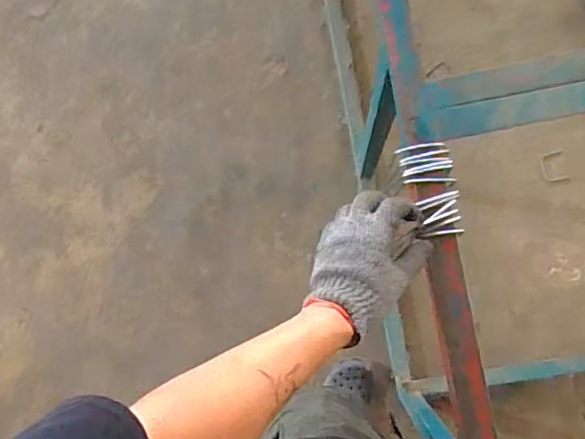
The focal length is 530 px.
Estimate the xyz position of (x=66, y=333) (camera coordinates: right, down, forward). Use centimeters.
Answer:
(-59.9, 30.2, 141.3)

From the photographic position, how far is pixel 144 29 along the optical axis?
1.443 meters

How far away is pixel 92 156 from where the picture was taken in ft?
4.761

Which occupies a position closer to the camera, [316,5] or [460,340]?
[460,340]

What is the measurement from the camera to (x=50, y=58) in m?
1.453

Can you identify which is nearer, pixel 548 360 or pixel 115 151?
pixel 548 360

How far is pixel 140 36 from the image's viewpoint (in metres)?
1.442

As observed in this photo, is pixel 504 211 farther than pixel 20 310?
No

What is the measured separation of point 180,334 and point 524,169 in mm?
944

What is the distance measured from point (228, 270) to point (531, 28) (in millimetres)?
981

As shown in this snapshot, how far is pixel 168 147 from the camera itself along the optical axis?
142.3 cm

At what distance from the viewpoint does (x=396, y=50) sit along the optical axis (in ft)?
2.029

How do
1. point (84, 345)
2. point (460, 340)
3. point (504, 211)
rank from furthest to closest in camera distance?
point (84, 345) → point (504, 211) → point (460, 340)

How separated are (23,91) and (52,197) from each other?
306 mm

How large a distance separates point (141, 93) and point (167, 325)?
625 millimetres

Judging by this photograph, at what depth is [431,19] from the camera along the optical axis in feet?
4.404

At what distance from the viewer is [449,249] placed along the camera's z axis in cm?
58.8

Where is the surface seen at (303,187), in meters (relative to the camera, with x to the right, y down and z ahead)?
(0.028, -0.080, 1.360)

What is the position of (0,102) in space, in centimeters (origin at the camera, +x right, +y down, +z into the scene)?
(-79.9, -32.0, 146.0)

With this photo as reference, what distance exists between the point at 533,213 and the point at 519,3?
1.713ft

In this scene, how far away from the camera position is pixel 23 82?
1.457 metres

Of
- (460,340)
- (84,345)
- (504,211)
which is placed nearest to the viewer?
(460,340)

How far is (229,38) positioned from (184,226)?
1.661ft
